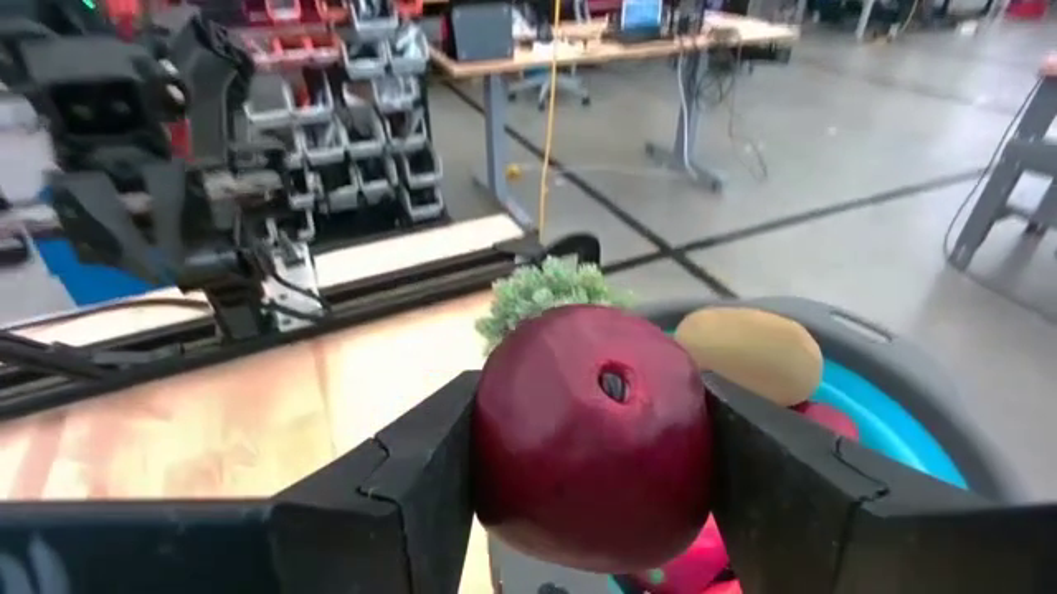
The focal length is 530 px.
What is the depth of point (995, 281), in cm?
217.9
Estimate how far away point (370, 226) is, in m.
2.335
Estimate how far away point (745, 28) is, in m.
2.663
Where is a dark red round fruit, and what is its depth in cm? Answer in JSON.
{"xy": [592, 434], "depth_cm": 8.0}
